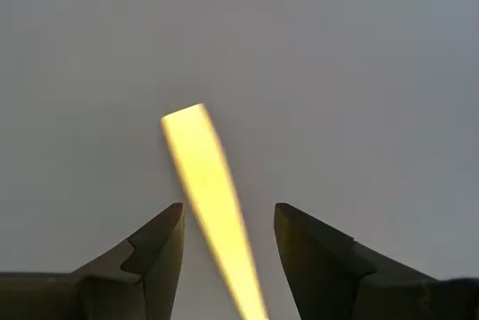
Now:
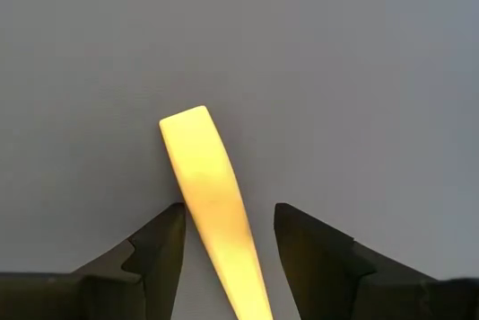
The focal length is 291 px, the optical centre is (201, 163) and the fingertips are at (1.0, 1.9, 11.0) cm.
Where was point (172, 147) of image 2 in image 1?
[173, 144]
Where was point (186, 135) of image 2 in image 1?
[181, 131]
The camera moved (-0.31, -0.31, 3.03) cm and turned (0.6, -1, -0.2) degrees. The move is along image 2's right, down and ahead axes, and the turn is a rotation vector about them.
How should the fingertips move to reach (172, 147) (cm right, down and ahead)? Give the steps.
In image 1: (173, 144)
Lens distortion: small
Corrected for the turn = (173, 144) rotated by (-0.6, 1, 0.2) degrees = (178, 147)
Parallax in x = 178 - 172 = 6 px, too small to triangulate
Depth by eye: about 9.3 cm
Right of the camera = (x - centre x) * depth / focal length = (172 - 201) * 9.3 / 291 = -0.9 cm
Down from the camera = (y - centre y) * depth / focal length = (147 - 163) * 9.3 / 291 = -0.5 cm
From the fingertips = (right, down, depth) - fingertips = (-0.9, -0.5, 9.3) - (1.0, 1.9, 11.0) = (-1.9, -2.4, -1.7) cm
Between the fingers? no
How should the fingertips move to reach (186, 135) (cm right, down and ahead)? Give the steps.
In image 1: (181, 131)
Lens distortion: small
Corrected for the turn = (181, 131) rotated by (-0.6, 1, 0.2) degrees = (186, 134)
Parallax in y = 134 - 135 = -1 px, too small to triangulate
Depth by eye: about 9.3 cm
Right of the camera = (x - centre x) * depth / focal length = (186 - 201) * 9.3 / 291 = -0.5 cm
Down from the camera = (y - centre y) * depth / focal length = (135 - 163) * 9.3 / 291 = -0.9 cm
From the fingertips = (right, down, depth) - fingertips = (-0.5, -0.9, 9.3) - (1.0, 1.9, 11.0) = (-1.5, -2.8, -1.7) cm
Between the fingers? no
